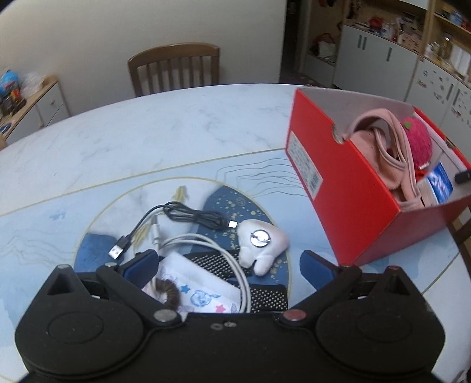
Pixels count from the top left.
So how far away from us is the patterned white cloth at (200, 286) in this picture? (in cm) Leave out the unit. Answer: 19.7
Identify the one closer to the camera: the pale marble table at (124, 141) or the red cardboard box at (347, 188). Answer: red cardboard box
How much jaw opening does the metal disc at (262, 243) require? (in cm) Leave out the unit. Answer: 1.9
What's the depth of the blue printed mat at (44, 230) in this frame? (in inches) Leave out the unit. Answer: 9.2
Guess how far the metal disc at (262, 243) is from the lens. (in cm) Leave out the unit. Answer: 20.7
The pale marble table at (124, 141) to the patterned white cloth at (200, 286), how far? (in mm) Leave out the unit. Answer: 299
